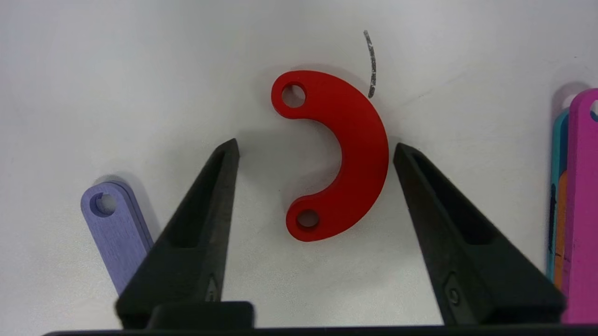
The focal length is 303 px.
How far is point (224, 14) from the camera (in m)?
0.11
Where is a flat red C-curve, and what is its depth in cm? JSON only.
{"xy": [355, 154], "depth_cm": 12.0}
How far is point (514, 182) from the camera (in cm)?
12.9
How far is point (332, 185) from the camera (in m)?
0.12
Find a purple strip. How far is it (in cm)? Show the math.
Pixel: (116, 233)
Edges: (96, 244), (146, 224)
Size in the image = √((146 - 96)² + (244 - 224)²) = 54 px
Real size ≈ 2.0 cm
Distance from the camera = focal length × real size / size in the image = 303 × 2.0 / 54 = 11.2 cm
